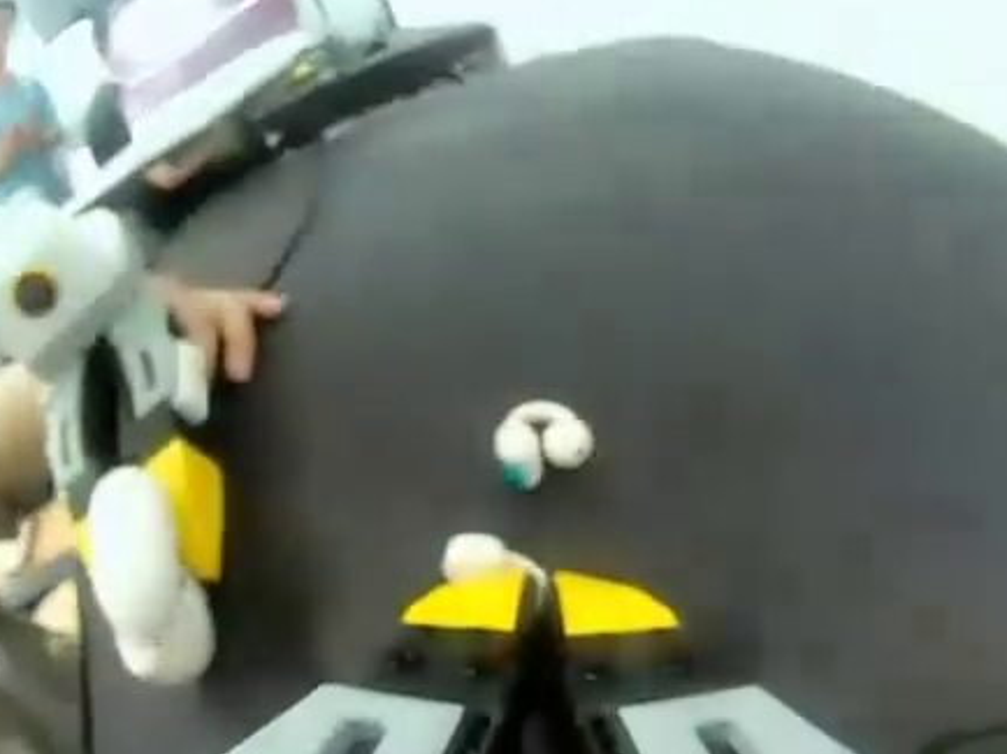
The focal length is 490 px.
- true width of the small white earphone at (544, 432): 26mm.
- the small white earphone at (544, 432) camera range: 148mm.
